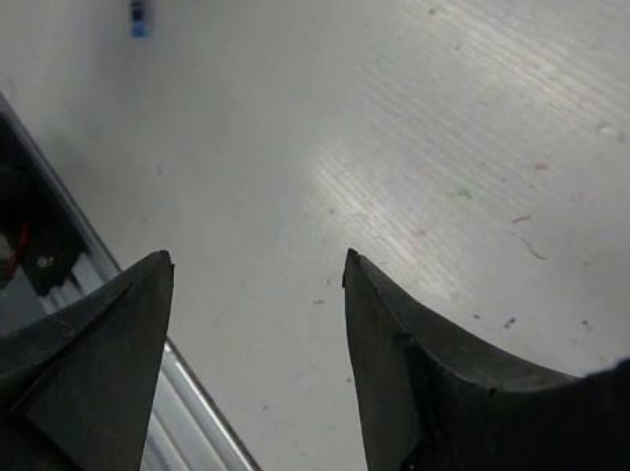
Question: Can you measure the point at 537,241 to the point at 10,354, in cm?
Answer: roughly 24.9cm

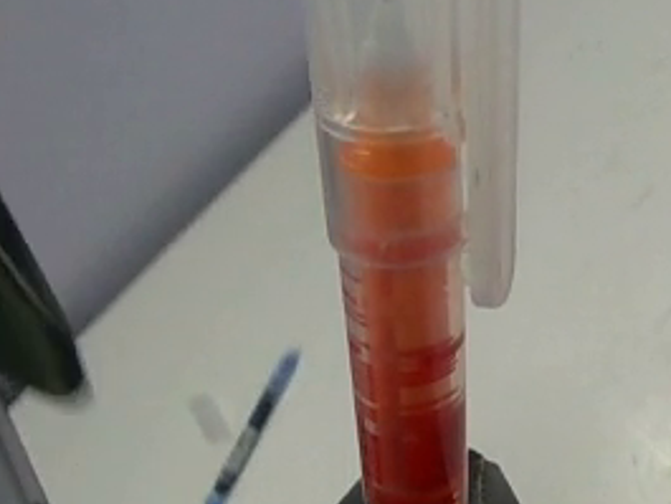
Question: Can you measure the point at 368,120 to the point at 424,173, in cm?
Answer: roughly 0.6cm

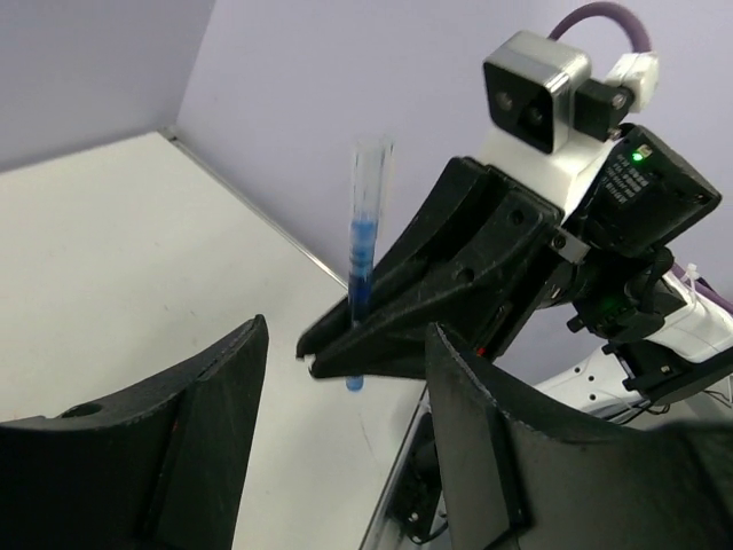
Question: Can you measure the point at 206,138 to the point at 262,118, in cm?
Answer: roughly 14.5cm

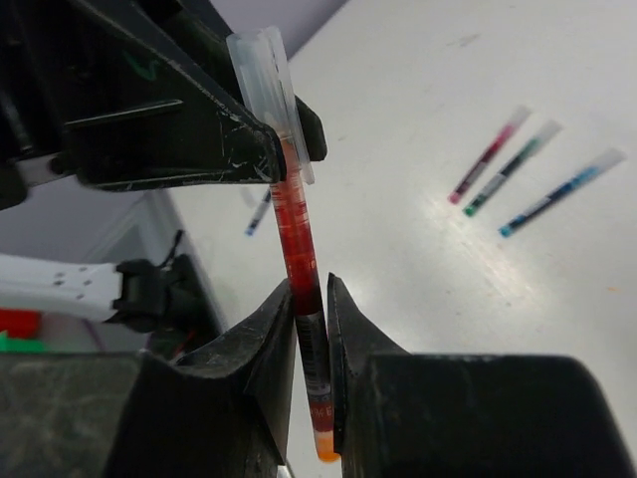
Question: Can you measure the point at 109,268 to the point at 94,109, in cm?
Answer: roughly 41.5cm

